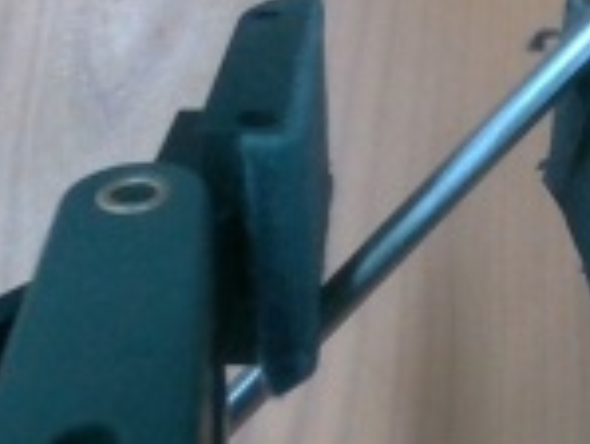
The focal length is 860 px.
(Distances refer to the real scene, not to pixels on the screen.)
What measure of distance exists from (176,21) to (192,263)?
5.15 inches

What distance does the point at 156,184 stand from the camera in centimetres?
8.3

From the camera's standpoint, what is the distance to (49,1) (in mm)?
196

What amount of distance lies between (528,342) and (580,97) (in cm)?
8.4

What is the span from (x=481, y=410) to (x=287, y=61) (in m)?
0.101

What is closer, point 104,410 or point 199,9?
point 104,410

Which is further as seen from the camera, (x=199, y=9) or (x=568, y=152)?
(x=199, y=9)

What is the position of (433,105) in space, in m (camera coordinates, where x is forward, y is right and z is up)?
(0.185, 0.031, 0.026)

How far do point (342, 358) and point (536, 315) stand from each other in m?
0.041

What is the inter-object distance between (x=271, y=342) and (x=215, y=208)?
1.6 cm

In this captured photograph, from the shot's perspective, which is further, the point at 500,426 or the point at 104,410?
the point at 500,426

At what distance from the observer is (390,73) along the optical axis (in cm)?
18.8

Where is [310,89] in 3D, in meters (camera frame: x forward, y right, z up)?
(0.094, 0.002, 0.015)

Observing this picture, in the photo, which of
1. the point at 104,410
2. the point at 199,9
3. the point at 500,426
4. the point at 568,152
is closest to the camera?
the point at 104,410

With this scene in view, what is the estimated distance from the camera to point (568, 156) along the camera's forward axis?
10.7 centimetres

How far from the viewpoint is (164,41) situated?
192 millimetres

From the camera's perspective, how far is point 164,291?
0.070 metres

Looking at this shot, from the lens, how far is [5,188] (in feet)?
0.614

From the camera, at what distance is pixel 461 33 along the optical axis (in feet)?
0.618

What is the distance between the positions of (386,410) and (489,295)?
0.031 m

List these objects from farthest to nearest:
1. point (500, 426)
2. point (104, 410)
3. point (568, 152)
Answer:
point (500, 426)
point (568, 152)
point (104, 410)

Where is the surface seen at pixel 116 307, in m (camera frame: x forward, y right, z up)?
(0.069, -0.013, -0.006)

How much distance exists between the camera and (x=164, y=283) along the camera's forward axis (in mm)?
70
